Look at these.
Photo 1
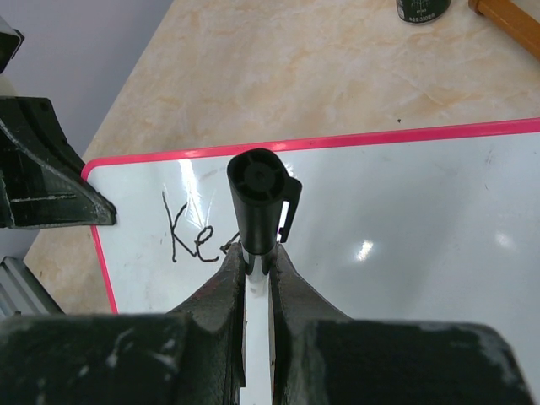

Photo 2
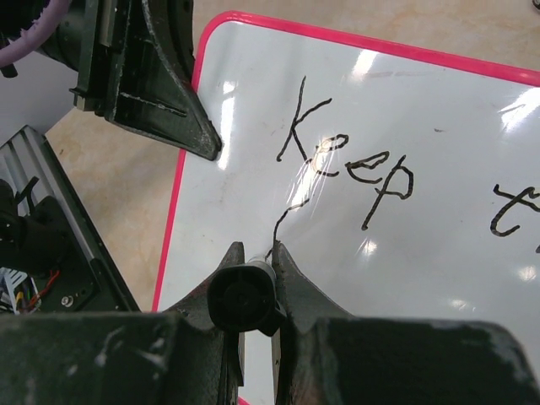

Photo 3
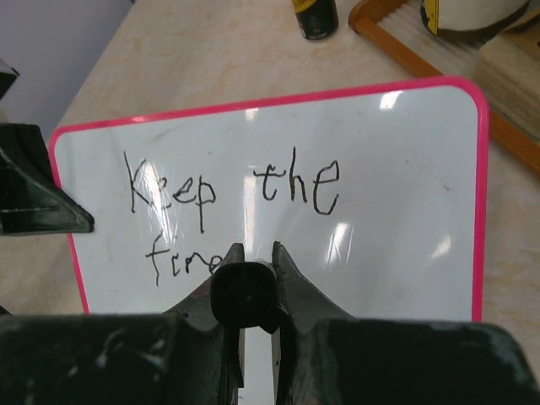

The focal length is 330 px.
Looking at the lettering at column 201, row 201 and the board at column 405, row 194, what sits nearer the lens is the board.
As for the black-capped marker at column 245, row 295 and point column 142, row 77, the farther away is point column 142, row 77.
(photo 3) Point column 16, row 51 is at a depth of 25.2 inches.
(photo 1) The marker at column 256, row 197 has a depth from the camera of 2.9 inches.
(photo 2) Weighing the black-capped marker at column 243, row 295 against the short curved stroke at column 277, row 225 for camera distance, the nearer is the black-capped marker.
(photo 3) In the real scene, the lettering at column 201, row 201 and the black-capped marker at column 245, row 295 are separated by 7.7 inches, point to point.
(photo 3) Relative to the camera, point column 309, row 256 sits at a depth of 9.5 inches.
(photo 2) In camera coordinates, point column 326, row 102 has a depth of 7.5 inches.
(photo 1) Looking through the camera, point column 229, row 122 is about 18.7 inches away.
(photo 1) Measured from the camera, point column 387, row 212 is 6.8 inches away.
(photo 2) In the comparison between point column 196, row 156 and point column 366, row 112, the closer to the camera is point column 366, row 112.
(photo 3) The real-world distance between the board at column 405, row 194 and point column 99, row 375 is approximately 8.4 inches.
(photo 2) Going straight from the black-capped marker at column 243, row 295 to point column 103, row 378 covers 1.8 inches.
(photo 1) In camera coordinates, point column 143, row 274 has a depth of 10.1 inches.
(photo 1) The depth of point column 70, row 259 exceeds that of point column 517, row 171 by 15.7 inches.
